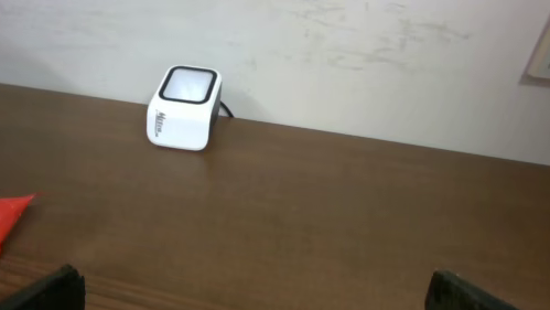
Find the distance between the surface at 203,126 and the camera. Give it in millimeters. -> 492 mm.
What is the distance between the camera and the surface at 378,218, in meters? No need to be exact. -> 0.42 m.
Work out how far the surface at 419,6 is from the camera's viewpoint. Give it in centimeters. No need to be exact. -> 53 cm.
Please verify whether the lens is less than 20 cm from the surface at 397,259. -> No.
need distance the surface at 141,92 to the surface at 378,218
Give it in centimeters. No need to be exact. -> 46 cm.
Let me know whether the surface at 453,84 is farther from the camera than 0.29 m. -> Yes.
